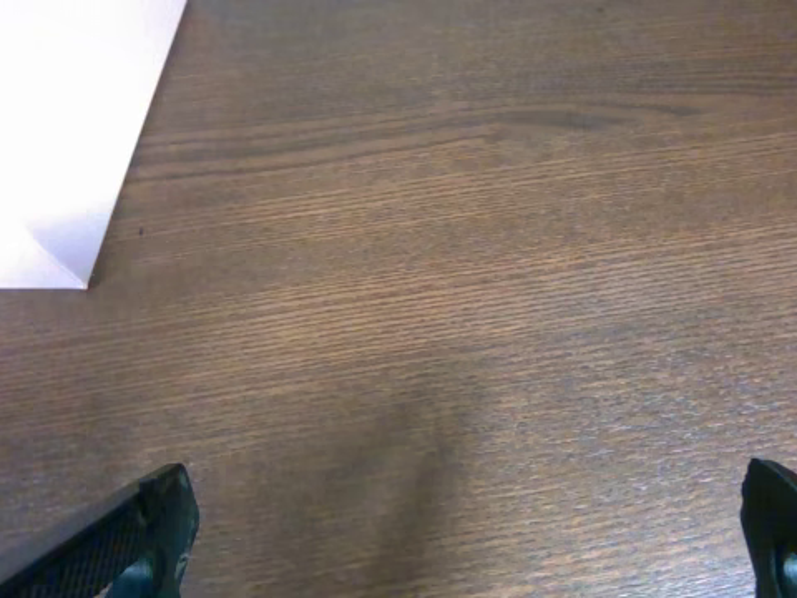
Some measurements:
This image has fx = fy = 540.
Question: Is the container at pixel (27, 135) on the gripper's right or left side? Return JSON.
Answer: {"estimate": "left"}

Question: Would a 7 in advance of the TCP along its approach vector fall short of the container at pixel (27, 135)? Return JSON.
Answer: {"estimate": false}

